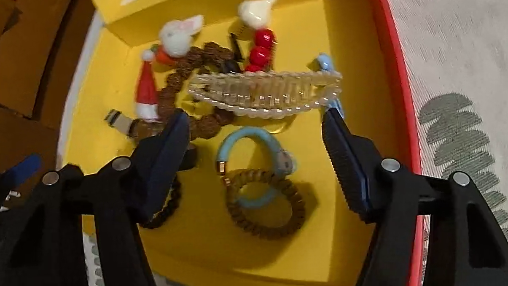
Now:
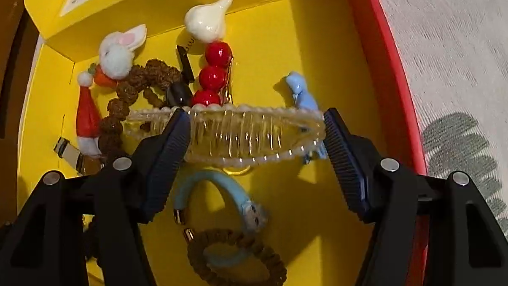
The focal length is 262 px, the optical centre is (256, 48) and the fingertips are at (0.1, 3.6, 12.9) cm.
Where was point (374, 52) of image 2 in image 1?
[385, 44]
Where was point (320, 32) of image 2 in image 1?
[345, 25]
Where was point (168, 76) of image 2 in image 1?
[223, 55]
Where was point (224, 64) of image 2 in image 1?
[269, 47]
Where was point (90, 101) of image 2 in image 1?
[150, 75]
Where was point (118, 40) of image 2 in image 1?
[179, 26]
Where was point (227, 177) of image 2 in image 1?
[264, 132]
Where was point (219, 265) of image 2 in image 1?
[251, 206]
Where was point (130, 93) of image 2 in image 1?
[187, 69]
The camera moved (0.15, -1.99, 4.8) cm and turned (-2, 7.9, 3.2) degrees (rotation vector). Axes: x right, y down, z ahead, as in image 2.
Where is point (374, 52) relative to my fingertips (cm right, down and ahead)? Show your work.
Same point in image 1: (385, 44)
Lens distortion: too large to triangulate
Estimated depth ≈ 13.3 cm
Right of the camera ≈ 6.5 cm
Down from the camera ≈ 0.3 cm
From the fingertips = (right, down, depth) − fingertips = (6.5, 0.3, 13.3) − (0.1, 3.6, 12.9) = (6.4, -3.3, 0.4) cm
Between the fingers? no
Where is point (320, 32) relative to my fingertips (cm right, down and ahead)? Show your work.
Same point in image 1: (345, 25)
Lens distortion: small
Without the rotation = (345, 25) rotated by (2, -7.9, -3.2) degrees = (305, 13)
Parallax in y = 13 − 32 = -19 px
Pixels from centre = 13 − 48 = -35 px
Depth = (focal length × move down − pixels from centre × move ahead) ÷ parallax = (262 × (-1.99) − (-35) × 4.8) ÷ (-19) = (-521.38 − (-168)) ÷ (-19) = -353.38 ÷ (-19) = 18.6 cm
Right of the camera = (x − centre x) × depth ÷ focal length = (320 − 256) × 18.6 ÷ 262 = 4.5 cm
Down from the camera = (y − centre y) × depth ÷ focal length = (32 − 48) × 18.6 ÷ 262 = -1.1 cm
From the fingertips = (right, down, depth) − fingertips = (4.5, -1.1, 18.6) − (0.1, 3.6, 12.9) = (4.4, -4.7, 5.7) cm
Between the fingers? no
